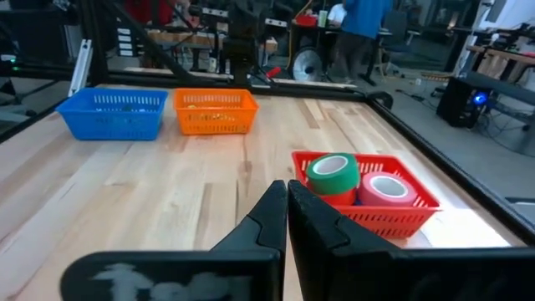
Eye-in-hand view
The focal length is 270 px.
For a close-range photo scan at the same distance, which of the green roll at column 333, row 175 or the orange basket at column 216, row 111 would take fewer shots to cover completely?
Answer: The green roll.
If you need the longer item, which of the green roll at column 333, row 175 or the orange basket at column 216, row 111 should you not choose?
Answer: The green roll.
